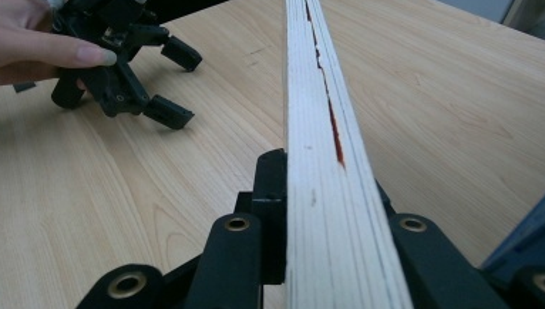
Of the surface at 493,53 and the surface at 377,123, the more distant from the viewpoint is the surface at 493,53.
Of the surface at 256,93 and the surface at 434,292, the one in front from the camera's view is the surface at 434,292.
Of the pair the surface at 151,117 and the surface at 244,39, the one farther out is the surface at 244,39.
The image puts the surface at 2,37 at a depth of 23 centimeters.
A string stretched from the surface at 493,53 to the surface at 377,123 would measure 19 centimeters.
